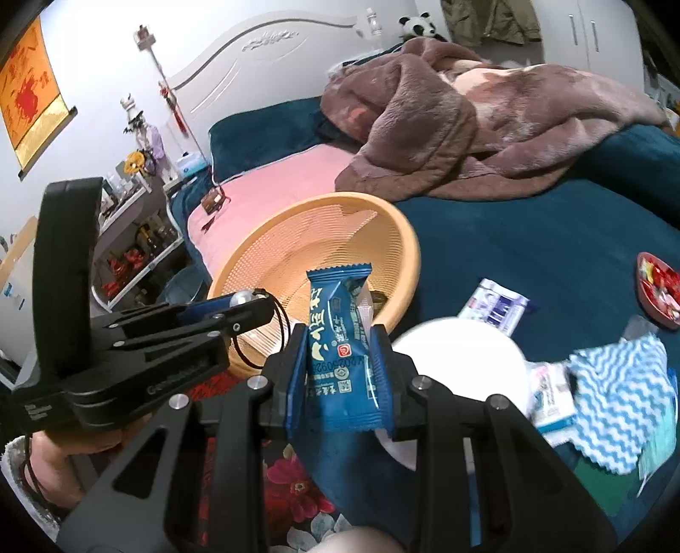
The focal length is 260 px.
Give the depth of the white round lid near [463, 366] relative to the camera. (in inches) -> About 5.0 in.
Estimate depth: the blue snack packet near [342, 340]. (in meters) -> 0.102 m from the camera.
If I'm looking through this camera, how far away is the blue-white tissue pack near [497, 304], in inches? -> Estimated at 10.3 in.
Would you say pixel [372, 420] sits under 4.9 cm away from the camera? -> no
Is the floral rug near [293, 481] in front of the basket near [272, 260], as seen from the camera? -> no
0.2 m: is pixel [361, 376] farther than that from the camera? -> no
